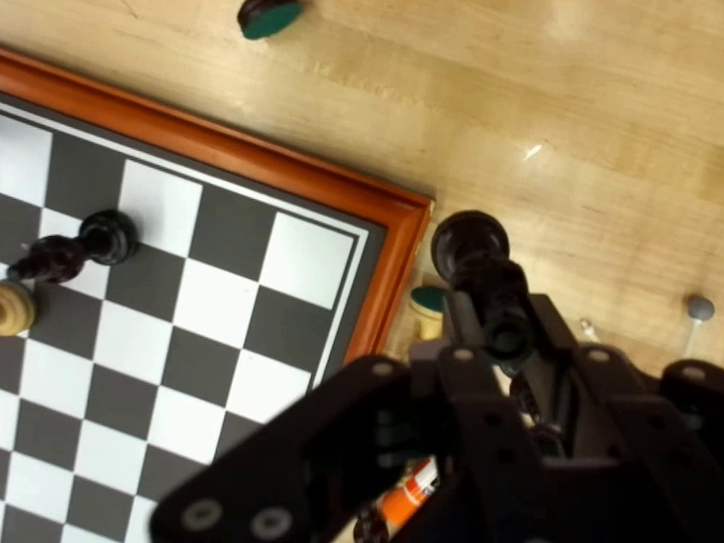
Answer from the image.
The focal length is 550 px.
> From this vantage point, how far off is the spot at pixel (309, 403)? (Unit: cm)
10.8 centimeters.
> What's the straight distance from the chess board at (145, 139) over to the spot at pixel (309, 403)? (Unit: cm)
21.5 centimeters.
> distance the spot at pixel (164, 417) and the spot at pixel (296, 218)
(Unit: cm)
14.2 centimeters.
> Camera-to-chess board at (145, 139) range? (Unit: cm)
27.9 centimeters.
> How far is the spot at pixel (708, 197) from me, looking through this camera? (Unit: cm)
25.6 centimeters.
